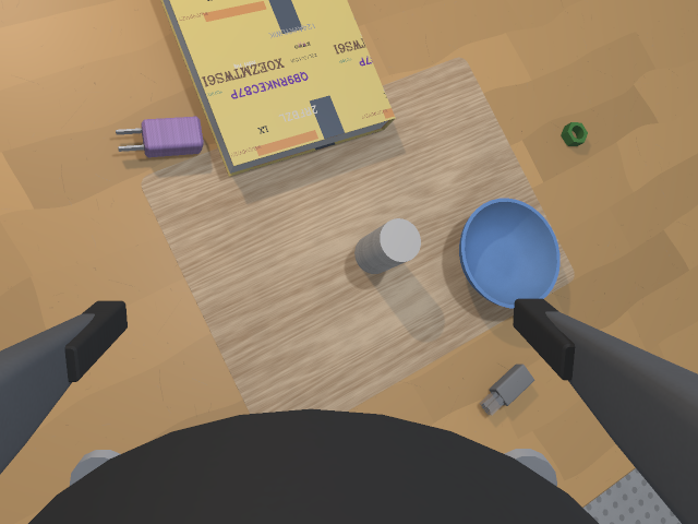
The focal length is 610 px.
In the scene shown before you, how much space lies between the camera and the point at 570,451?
519mm

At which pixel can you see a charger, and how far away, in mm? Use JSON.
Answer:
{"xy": [167, 137], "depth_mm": 434}

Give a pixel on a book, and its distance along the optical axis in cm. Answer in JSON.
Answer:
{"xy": [278, 76], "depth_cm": 46.5}

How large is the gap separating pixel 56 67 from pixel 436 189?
12.28 inches

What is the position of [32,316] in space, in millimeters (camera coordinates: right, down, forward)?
(-214, 37, 403)

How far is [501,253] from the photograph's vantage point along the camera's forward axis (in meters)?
0.527

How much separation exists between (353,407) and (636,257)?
30.7 cm

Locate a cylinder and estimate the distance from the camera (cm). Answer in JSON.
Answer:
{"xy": [387, 247], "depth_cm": 43.8}

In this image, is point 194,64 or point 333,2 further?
point 333,2

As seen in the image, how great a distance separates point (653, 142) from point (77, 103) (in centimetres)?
52.4

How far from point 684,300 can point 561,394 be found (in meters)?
0.165

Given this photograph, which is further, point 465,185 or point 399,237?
point 465,185

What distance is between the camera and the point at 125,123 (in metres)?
0.446

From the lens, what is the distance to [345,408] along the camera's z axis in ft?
1.515

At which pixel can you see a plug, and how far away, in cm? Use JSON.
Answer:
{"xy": [507, 389], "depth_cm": 49.6}

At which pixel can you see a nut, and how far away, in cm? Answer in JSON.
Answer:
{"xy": [578, 132], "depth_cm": 57.8}

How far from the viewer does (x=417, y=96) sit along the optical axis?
0.533 metres

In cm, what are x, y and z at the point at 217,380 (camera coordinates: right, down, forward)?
(-9.5, 8.5, 43.5)

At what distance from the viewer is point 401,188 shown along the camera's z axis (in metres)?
0.512

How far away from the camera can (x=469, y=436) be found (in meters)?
0.491

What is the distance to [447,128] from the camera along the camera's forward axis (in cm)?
53.7

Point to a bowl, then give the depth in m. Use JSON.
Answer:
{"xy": [509, 252], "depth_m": 0.530}
